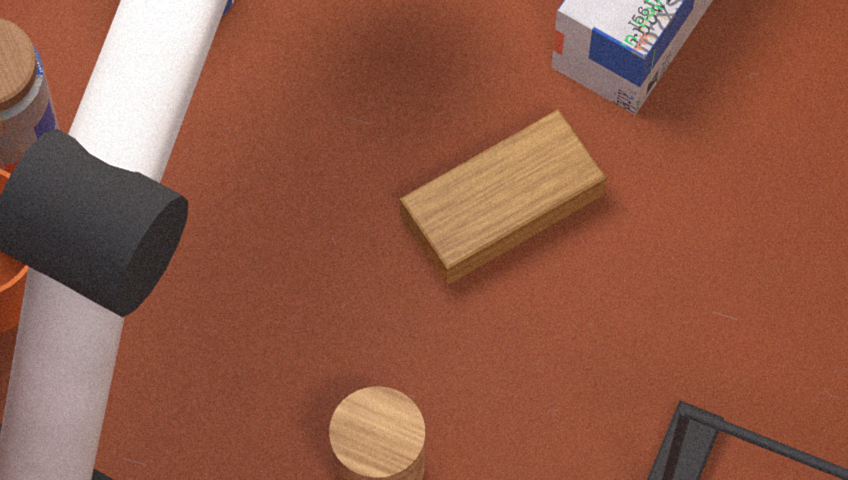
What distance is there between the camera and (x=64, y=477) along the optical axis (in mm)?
1597

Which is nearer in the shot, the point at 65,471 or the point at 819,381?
the point at 65,471

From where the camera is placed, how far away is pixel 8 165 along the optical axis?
1.787m

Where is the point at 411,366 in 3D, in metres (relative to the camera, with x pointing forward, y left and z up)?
(1.802, 0.008, -0.080)

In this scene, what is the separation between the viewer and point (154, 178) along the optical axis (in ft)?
4.902

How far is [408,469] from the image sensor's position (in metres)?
1.715

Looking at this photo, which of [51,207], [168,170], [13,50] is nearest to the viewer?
[51,207]

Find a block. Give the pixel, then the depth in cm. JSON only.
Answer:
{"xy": [502, 197], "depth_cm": 181.4}

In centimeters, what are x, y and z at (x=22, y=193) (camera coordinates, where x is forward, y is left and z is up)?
(145.9, 20.6, 2.4)

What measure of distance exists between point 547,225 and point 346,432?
213mm

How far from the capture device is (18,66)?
67.72 inches

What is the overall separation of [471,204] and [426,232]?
35mm

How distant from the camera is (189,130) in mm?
1865

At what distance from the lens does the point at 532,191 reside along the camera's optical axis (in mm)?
1816

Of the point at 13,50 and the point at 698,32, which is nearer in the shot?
the point at 13,50

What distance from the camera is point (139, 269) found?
57.86 inches

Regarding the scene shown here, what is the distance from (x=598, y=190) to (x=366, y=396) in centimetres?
22.2

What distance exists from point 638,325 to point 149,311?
1.024 feet
